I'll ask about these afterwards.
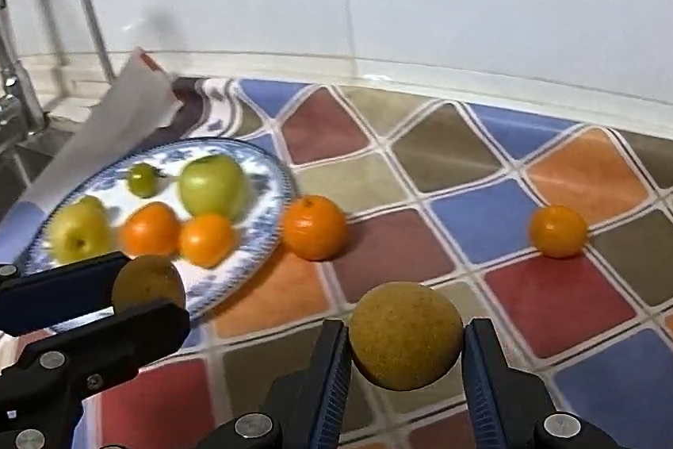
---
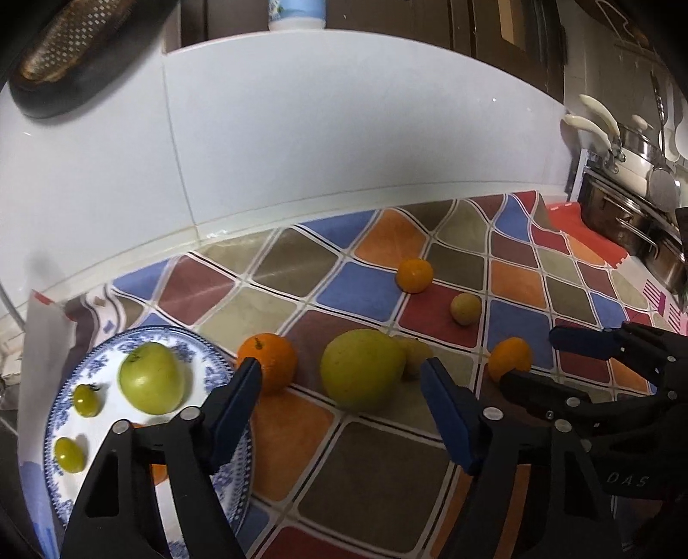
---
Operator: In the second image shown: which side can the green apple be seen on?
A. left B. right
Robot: A
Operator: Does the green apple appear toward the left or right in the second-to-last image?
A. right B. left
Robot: B
